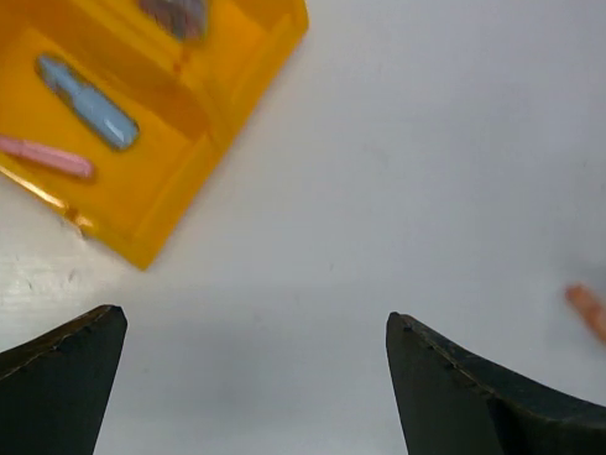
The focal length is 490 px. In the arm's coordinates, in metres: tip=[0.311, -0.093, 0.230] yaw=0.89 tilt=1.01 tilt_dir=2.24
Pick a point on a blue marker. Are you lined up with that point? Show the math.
Blue marker: pixel (87, 100)
Going straight down, the gripper lands at: (163, 312)
Gap right in the image ≈ -0.060 m
Gap up in the image ≈ 0.149 m
Image right, in the arm's axes = (cos(yaw), sin(yaw)) = (cos(0.89), sin(0.89)) = (0.629, 0.777)
Image up, in the arm's axes = (-sin(yaw), cos(yaw)) = (-0.777, 0.629)
Move = gap right * image right + gap up * image up = -0.060 * (0.629, 0.777) + 0.149 * (-0.777, 0.629) = (-0.154, 0.047) m
Target = tip + move = (0.311, -0.093) + (-0.154, 0.047) = (0.157, -0.046) m
Length of the move = sqrt((-0.154)^2 + 0.047^2) = 0.161 m
Lined up (within 0.02 m)? 0.161 >= 0.02, so no
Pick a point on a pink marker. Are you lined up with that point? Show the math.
Pink marker: pixel (42, 155)
Going straight down, the gripper lands at: (163, 312)
Gap right in the image ≈ -0.086 m
Gap up in the image ≈ 0.105 m
Image right, in the arm's axes = (cos(yaw), sin(yaw)) = (cos(0.89), sin(0.89)) = (0.629, 0.777)
Image up, in the arm's axes = (-sin(yaw), cos(yaw)) = (-0.777, 0.629)
Move = gap right * image right + gap up * image up = -0.086 * (0.629, 0.777) + 0.105 * (-0.777, 0.629) = (-0.136, -0.001) m
Target = tip + move = (0.311, -0.093) + (-0.136, -0.001) = (0.175, -0.094) m
Length of the move = sqrt((-0.136)^2 + (-0.001)^2) = 0.136 m
Lined up (within 0.02 m)? 0.136 >= 0.02, so no
